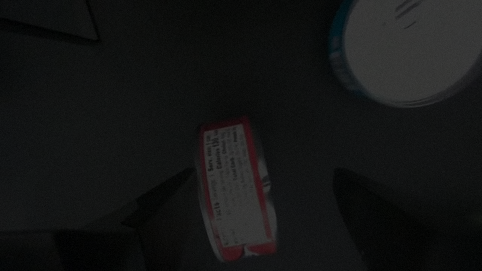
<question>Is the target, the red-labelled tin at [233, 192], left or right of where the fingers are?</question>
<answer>left</answer>
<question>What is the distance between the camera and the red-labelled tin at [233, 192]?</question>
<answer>107 millimetres</answer>
